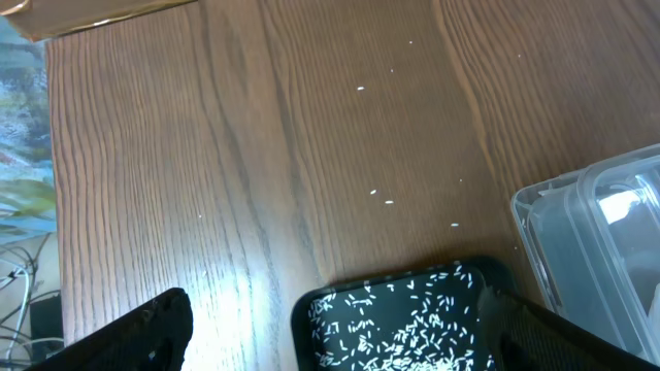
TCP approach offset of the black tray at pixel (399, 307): 158 mm.
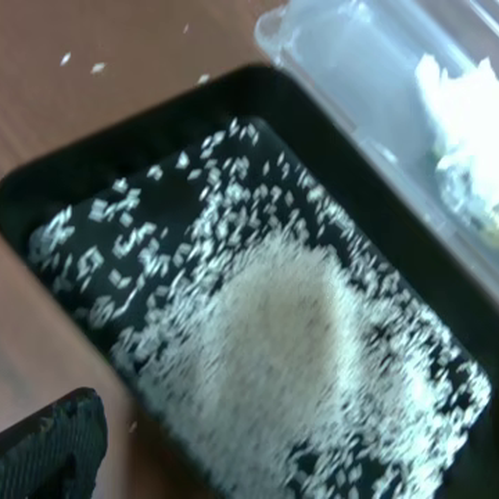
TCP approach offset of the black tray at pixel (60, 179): 142 mm.
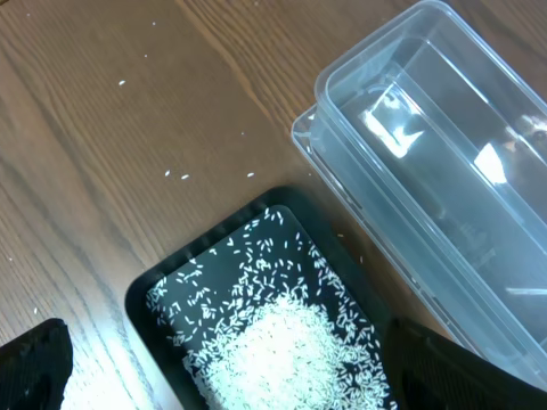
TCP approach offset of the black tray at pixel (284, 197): 268 mm.
